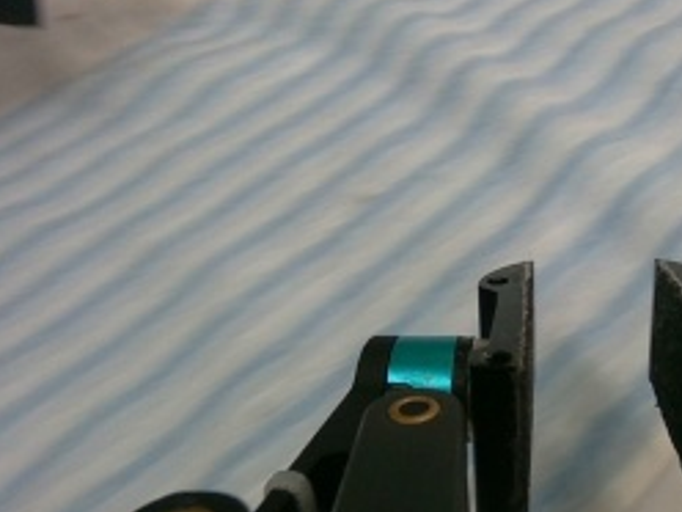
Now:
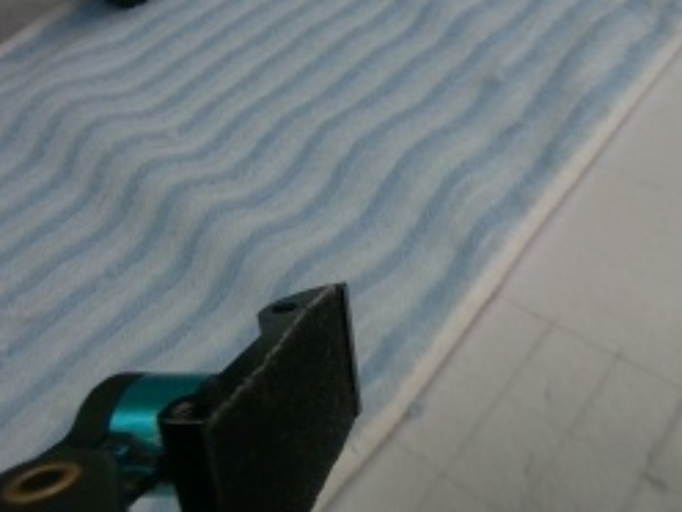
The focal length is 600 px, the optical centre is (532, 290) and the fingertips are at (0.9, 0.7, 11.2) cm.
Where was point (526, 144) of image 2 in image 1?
out of view
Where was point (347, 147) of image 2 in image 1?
[671, 63]
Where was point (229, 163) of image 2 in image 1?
[542, 68]
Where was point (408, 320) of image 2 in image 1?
out of view
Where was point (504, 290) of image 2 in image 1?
out of view
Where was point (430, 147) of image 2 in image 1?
out of view
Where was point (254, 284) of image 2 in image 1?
[591, 189]
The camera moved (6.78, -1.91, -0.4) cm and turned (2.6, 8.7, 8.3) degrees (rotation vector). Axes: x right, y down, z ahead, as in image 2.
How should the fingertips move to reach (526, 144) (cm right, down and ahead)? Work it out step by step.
In image 1: out of view, so can't triangulate
Depth ≈ 20.2 cm
Right of the camera = (x - centre x) · depth / focal length = (526 - 532) · 20.2 / 600 = -0.2 cm
Down from the camera = (y - centre y) · depth / focal length = (144 - 290) · 20.2 / 600 = -4.9 cm
Offset = (right, down, depth) - fingertips = (-0.2, -4.9, 20.2) - (0.9, 0.7, 11.2) = (-1.1, -5.6, 9.0) cm
Between the fingers? no
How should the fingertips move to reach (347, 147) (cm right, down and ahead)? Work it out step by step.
In image 1: (671, 63)
Lens distortion: small
Corrected for the turn = (671, 63) rotated by (-2.6, -8.7, -8.3) degrees = (546, 87)
Shift in x = 546 - 347 = 199 px
Pixels from centre = 546 - 532 = 14 px
Depth = (focal length · move right - pixels from centre · move ahead) / shift = (600 · 6.78 - 14 · (-0.4)) / 199 = (4068 - (-5.6)) / 199 = 4073.6 / 199 = 20.5 cm
Right of the camera = (x - centre x) · depth / focal length = (347 - 532) · 20.5 / 600 = -6.3 cm
Down from the camera = (y - centre y) · depth / focal length = (147 - 290) · 20.5 / 600 = -4.9 cm
Offset = (right, down, depth) - fingertips = (-6.3, -4.9, 20.5) - (0.9, 0.7, 11.2) = (-7.2, -5.6, 9.3) cm
Between the fingers? no
